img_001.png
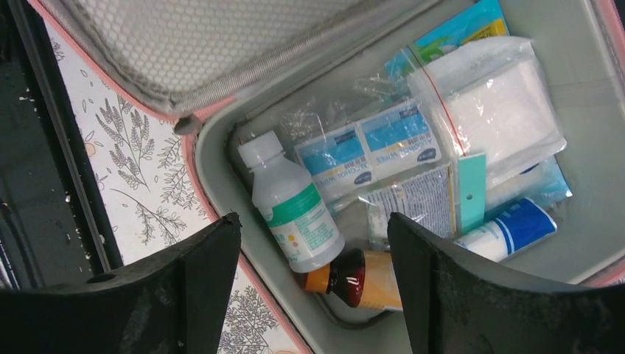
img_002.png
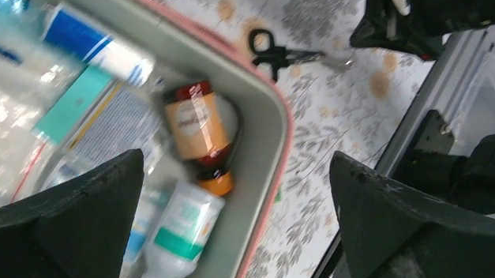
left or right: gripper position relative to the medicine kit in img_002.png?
Right.
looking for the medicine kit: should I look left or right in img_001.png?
Right.
